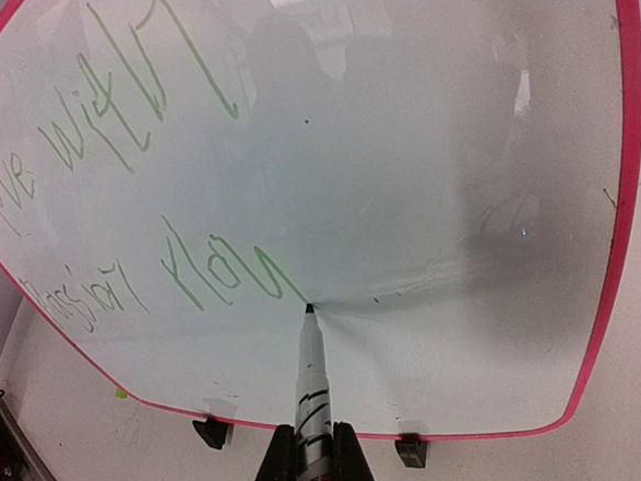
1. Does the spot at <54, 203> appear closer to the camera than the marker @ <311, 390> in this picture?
No
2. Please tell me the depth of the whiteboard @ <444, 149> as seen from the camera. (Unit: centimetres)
8.5 cm
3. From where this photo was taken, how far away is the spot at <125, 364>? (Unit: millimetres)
245 mm
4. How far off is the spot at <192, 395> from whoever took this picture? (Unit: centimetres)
24.3 cm
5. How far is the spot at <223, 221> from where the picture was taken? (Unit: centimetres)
11.9 cm
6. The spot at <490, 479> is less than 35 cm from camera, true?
Yes
